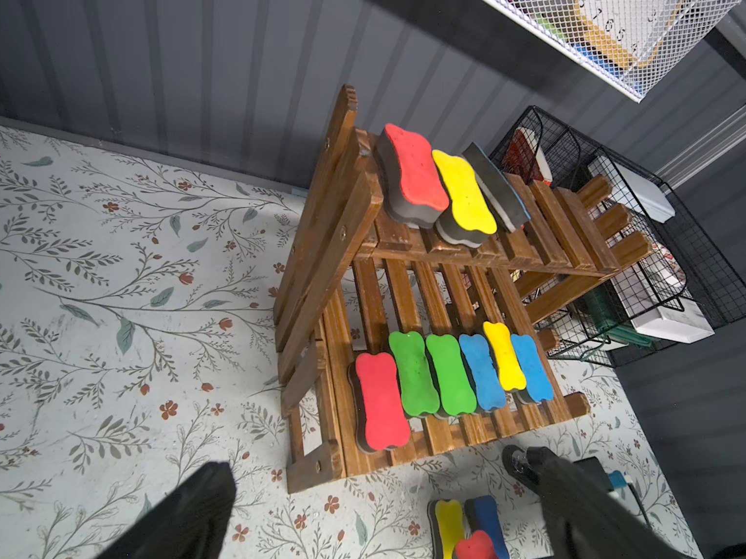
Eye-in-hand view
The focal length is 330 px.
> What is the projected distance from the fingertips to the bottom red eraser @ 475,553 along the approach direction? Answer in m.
0.107
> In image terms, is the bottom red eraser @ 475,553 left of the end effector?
no
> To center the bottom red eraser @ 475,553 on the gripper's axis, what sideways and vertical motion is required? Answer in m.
right 0.087, down 0.254
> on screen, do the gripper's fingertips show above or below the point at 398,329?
below
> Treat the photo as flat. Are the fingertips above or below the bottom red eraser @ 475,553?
above
